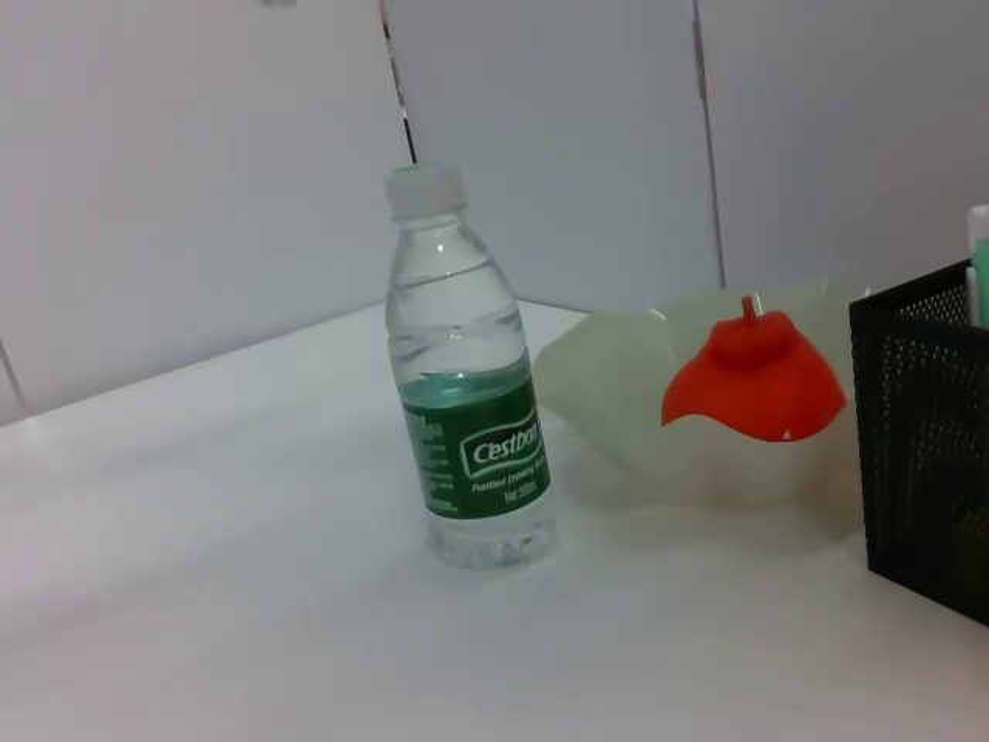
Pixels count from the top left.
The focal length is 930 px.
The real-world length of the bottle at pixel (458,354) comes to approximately 180 millimetres.
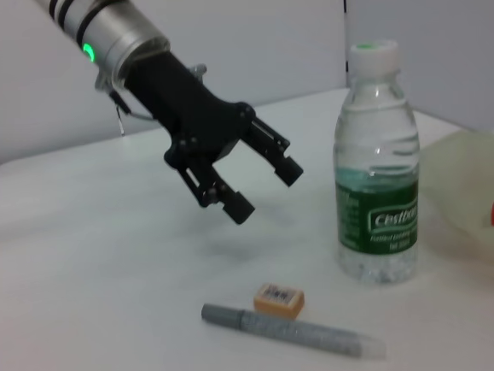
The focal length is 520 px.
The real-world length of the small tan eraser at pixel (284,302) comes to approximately 35 millimetres.
